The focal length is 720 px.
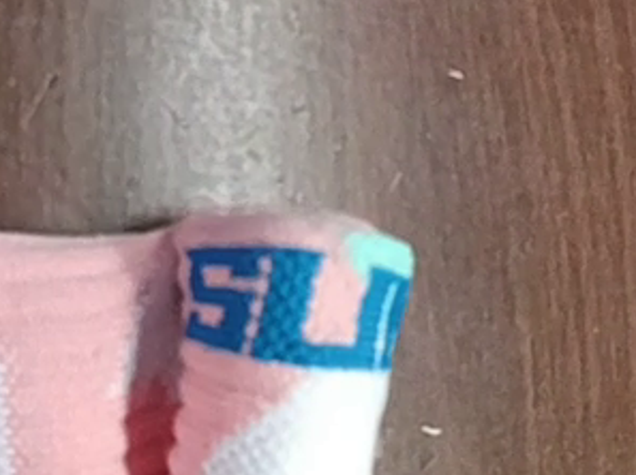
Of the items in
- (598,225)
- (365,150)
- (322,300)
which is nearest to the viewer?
(322,300)

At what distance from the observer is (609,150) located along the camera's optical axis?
15.2 centimetres

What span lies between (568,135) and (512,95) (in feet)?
0.058

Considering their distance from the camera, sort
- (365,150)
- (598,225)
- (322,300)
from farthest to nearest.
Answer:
1. (598,225)
2. (365,150)
3. (322,300)

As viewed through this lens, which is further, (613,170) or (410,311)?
(613,170)

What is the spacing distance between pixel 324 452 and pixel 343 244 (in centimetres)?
2.3

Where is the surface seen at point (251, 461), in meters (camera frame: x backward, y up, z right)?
(-0.077, -0.025, -0.007)

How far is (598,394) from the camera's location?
0.148 m

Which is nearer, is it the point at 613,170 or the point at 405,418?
the point at 405,418

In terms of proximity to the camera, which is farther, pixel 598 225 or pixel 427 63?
pixel 598 225

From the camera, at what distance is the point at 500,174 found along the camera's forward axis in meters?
0.134

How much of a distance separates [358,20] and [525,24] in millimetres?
42

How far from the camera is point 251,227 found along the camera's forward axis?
8.1 centimetres

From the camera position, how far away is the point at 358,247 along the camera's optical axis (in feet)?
0.263

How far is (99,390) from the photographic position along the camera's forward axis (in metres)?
0.085

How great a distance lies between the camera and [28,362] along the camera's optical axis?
0.081 metres

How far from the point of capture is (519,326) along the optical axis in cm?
13.6

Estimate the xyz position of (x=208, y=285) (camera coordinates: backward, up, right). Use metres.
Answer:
(-0.082, -0.006, -0.012)

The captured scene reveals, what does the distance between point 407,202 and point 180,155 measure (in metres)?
0.041

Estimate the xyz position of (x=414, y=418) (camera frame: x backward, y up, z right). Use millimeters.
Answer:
(-122, -31, 17)

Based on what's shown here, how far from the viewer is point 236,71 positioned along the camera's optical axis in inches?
4.23

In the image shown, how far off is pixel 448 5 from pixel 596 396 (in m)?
0.088

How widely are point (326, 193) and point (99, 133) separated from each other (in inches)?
1.47
